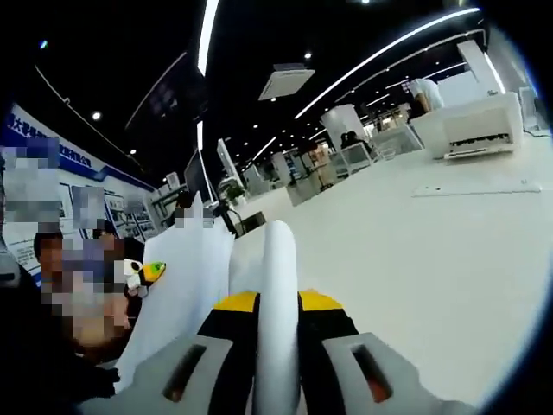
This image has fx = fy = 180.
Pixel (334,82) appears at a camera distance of 3.468 metres.
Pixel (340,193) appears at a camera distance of 0.573 metres.
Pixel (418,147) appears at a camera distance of 0.684 metres.
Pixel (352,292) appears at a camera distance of 0.155 metres.
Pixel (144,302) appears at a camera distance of 0.230 metres.
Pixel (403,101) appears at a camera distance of 1.958 metres.
